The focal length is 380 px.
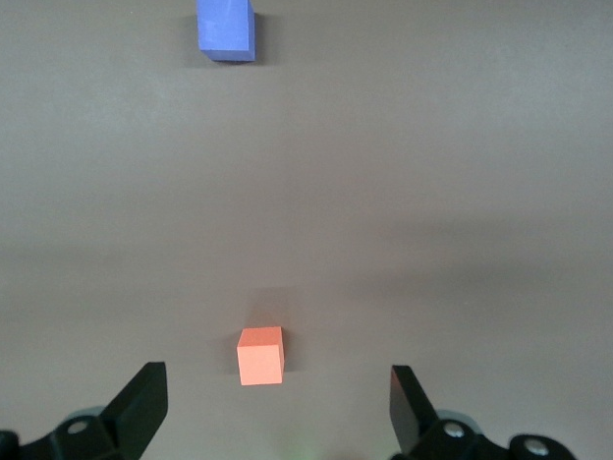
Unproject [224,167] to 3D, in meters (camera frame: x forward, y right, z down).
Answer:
(0.541, -0.116, -0.088)

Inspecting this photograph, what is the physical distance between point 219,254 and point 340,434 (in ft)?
1.221

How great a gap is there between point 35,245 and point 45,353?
0.179m

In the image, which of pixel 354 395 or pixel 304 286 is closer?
pixel 304 286

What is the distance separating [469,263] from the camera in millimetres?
575

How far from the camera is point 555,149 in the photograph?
0.540 m

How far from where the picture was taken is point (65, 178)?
54.1 centimetres

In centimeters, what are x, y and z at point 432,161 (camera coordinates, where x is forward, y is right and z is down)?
(54.2, 18.0, -9.7)

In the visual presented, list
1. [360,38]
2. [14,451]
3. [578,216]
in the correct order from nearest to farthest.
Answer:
1. [14,451]
2. [360,38]
3. [578,216]

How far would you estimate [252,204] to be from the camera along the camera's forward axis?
553 millimetres

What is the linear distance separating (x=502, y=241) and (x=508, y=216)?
0.038 meters

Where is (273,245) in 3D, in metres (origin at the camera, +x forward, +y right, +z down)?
(0.566, -0.049, 0.023)

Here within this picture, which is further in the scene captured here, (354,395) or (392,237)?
(354,395)

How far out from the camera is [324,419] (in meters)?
0.633

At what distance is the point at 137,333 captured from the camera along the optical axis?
1.951 ft

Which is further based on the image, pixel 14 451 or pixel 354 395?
pixel 354 395

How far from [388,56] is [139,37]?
33.2 cm

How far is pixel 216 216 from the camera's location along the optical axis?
0.556 metres

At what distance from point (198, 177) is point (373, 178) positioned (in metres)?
0.250

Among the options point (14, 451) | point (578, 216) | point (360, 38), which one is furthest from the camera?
point (578, 216)

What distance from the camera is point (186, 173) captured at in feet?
1.778

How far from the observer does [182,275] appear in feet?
1.887

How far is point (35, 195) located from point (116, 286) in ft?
0.568
